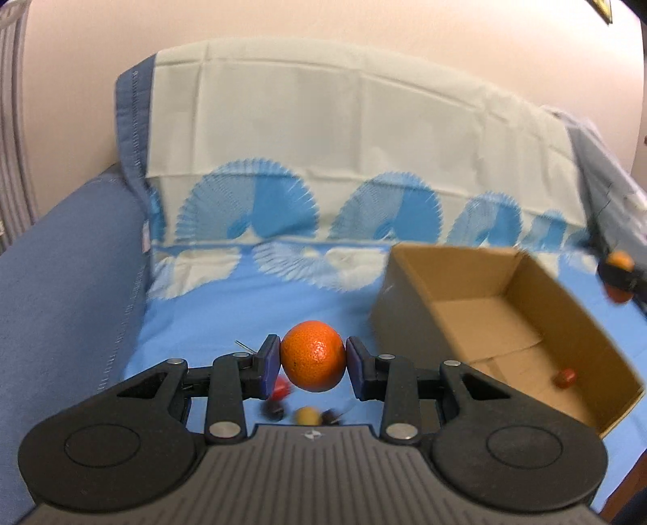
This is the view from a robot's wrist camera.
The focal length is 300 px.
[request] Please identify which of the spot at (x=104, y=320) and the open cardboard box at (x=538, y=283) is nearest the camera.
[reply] The spot at (x=104, y=320).
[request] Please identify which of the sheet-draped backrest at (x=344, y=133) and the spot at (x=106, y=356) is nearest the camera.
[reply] The spot at (x=106, y=356).
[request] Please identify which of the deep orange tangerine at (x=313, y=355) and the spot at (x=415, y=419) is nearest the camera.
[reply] The spot at (x=415, y=419).
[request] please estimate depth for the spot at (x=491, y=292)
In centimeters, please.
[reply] Approx. 48.7 centimeters.
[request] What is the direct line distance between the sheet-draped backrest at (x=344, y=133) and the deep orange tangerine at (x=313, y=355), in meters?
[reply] Approx. 0.503 meters.
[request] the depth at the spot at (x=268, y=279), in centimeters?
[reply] Approx. 52.2 centimeters.
